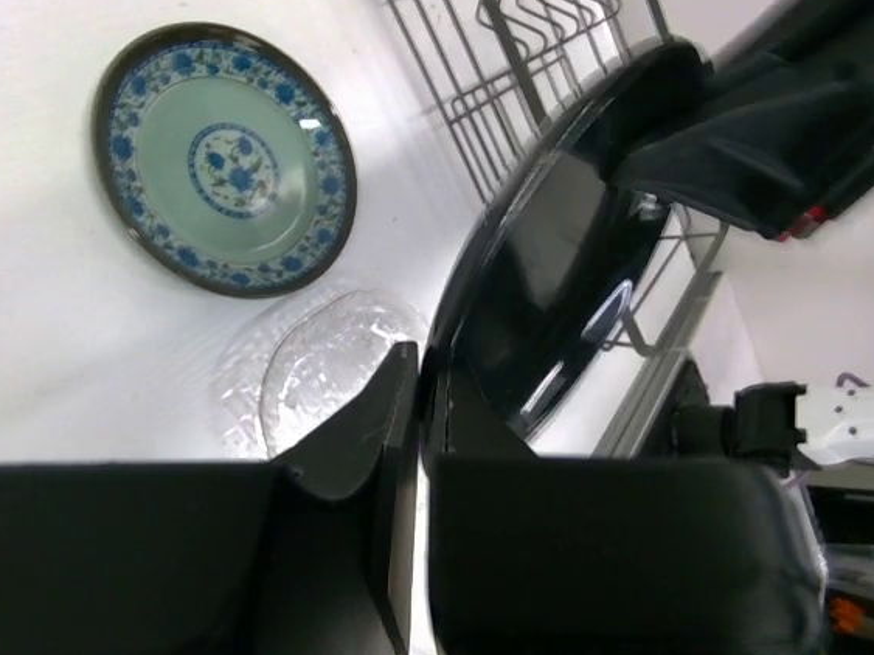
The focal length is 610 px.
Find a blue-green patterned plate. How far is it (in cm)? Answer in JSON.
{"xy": [224, 154], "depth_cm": 33.7}
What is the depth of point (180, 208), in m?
0.314
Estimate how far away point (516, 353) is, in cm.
19.0
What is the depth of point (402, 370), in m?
0.126
